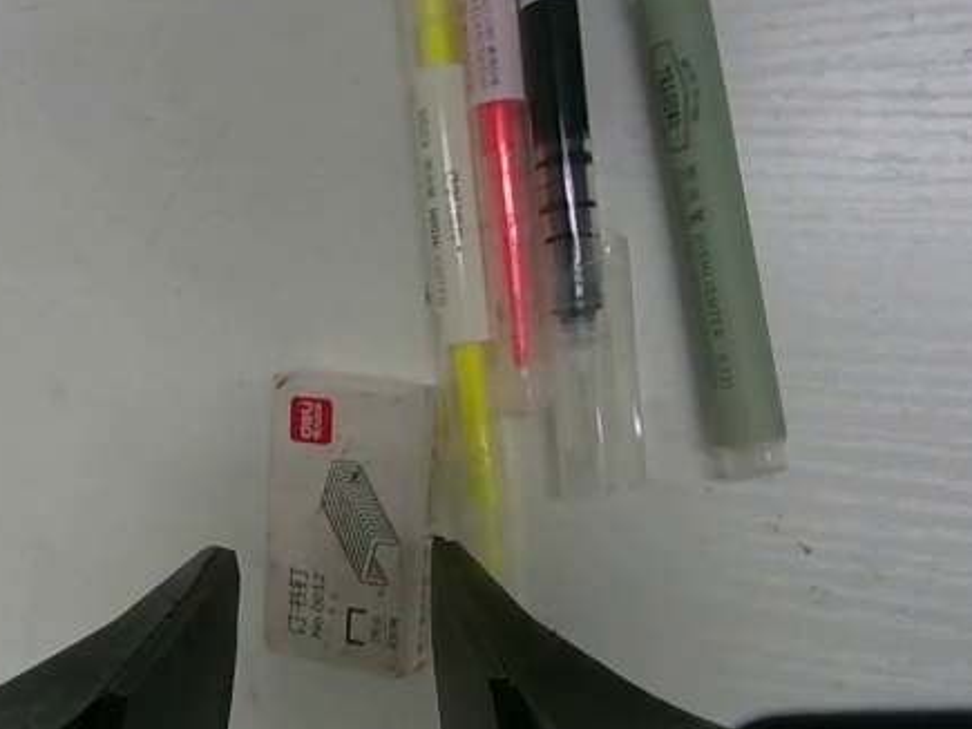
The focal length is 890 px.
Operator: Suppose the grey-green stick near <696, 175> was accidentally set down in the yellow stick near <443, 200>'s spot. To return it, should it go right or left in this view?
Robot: Right
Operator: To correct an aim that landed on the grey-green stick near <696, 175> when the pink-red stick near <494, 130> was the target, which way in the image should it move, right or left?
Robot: Left
